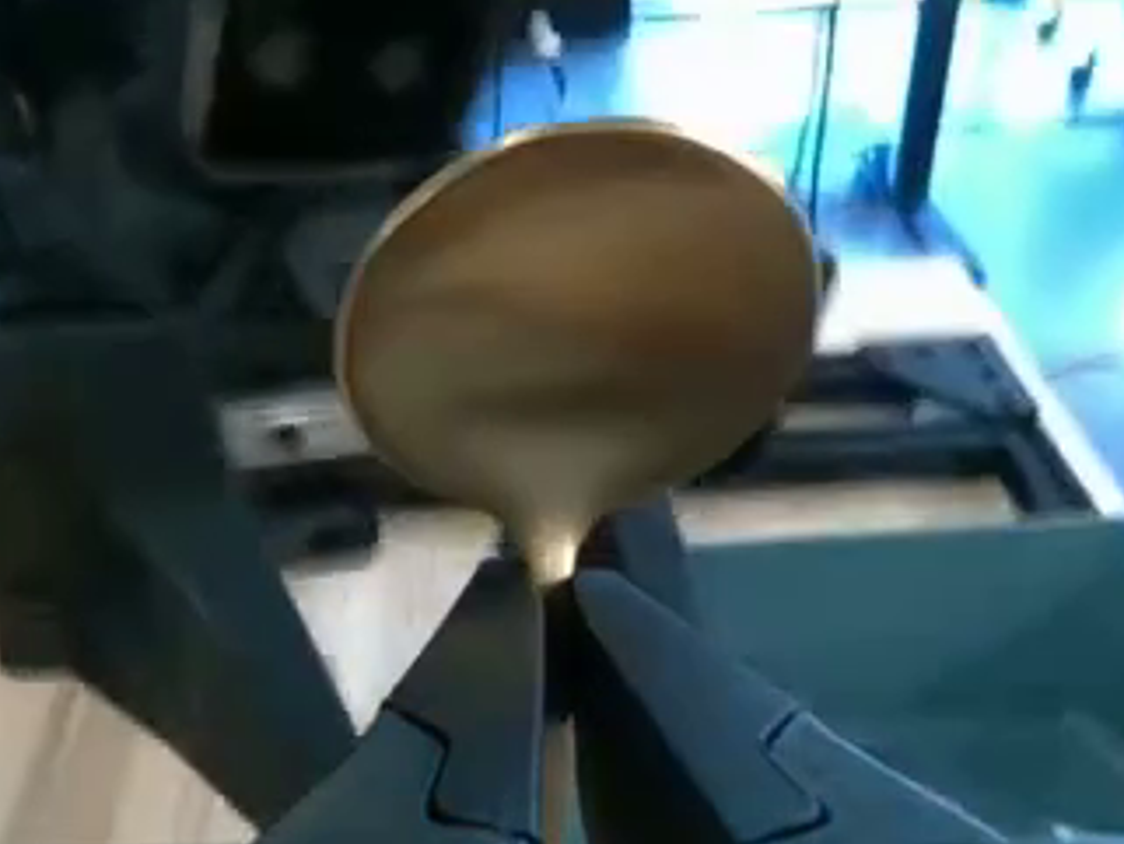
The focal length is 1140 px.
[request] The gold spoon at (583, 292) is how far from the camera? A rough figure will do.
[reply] About 10 cm.
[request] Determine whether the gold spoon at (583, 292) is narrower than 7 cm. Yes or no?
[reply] Yes.
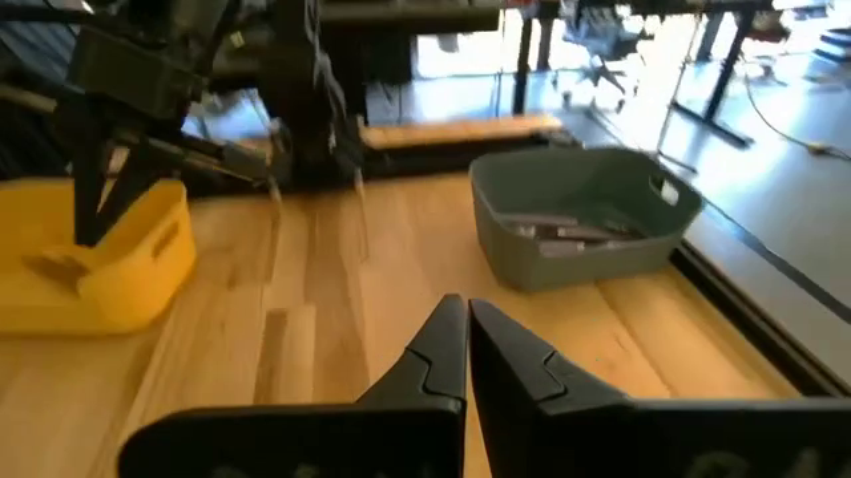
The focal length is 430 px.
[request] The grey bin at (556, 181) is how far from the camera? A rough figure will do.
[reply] About 50 cm.
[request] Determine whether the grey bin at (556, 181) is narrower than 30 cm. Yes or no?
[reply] Yes.
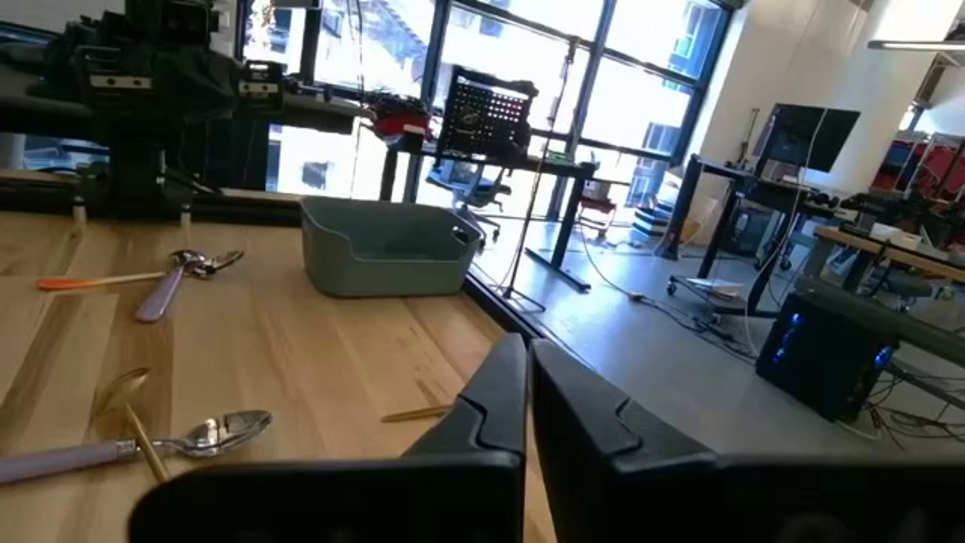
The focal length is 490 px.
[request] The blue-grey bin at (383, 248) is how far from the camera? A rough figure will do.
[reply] About 67 cm.
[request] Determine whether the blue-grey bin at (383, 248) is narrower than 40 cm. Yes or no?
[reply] Yes.
